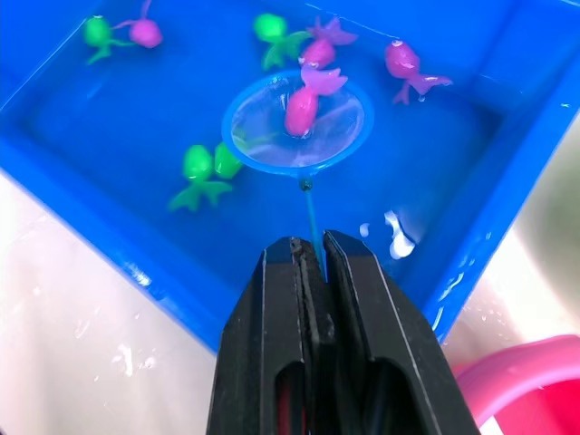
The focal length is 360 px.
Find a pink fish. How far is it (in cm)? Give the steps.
Location: (302, 110)
Endpoints: (285, 126), (326, 70)
Size in pixels = √((326 − 285)² + (126 − 70)²) = 69 px
Actual size ≈ 3.6 cm
Depth = focal length × actual size ÷ size in pixels = 360 × 3.6 ÷ 69 = 18.8 cm
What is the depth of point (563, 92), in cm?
14.1
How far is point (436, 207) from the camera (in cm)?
18.9
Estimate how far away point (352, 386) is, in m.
0.06
